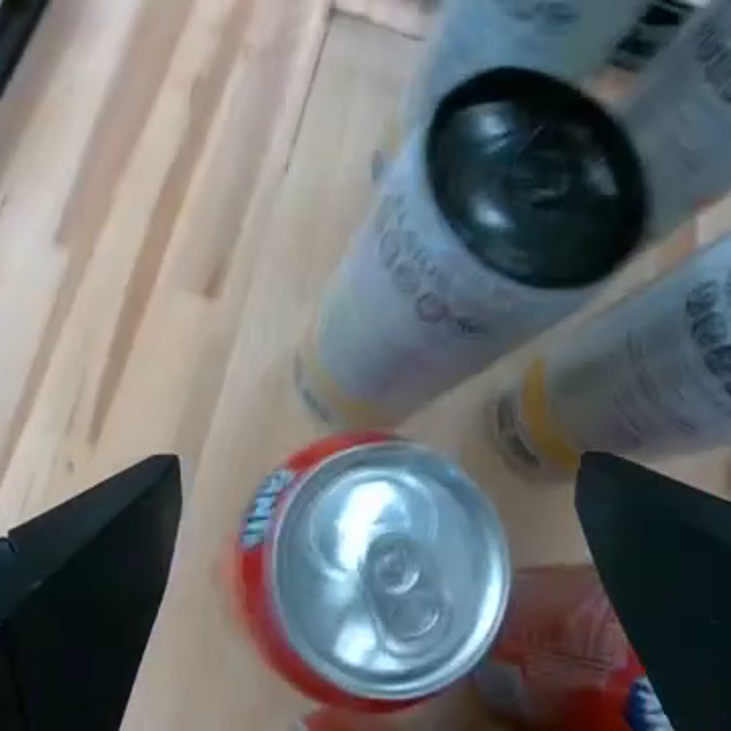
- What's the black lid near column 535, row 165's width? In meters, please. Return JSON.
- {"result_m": 0.052}
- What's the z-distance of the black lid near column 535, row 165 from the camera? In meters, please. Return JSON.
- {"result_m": 0.142}
